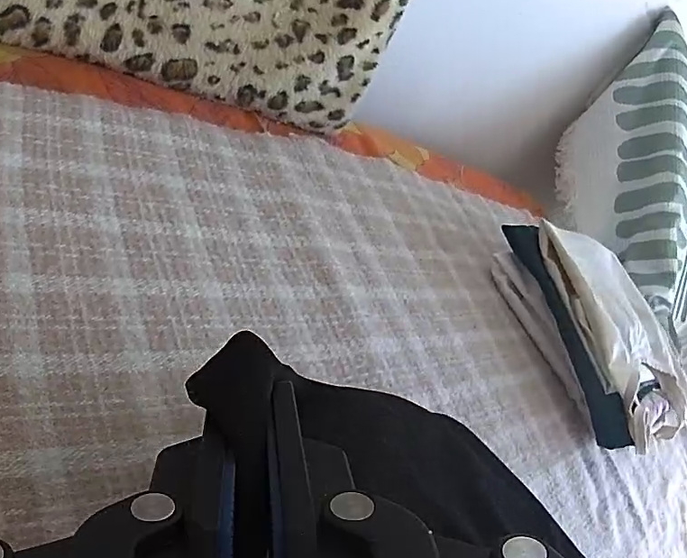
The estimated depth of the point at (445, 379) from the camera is fourteen inches.
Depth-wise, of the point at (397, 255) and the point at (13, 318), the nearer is the point at (13, 318).
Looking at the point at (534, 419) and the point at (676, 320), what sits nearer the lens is the point at (534, 419).
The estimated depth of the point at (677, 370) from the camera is twenty-two inches.
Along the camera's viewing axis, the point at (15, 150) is nine inches out.
